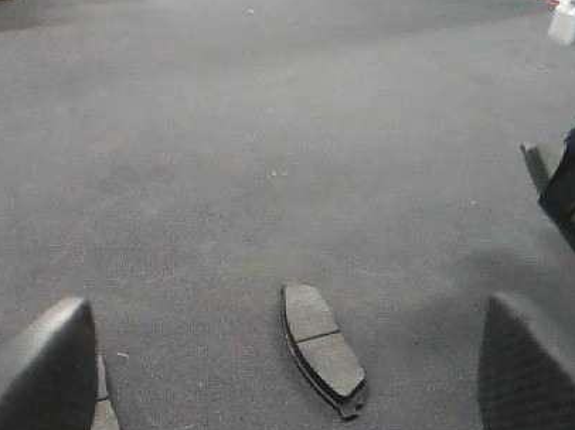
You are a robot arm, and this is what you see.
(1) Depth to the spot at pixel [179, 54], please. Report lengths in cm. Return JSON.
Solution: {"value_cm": 84}
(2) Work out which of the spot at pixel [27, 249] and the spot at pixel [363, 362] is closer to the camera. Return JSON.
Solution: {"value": "spot at pixel [363, 362]"}
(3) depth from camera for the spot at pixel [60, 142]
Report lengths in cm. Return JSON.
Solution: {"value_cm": 66}
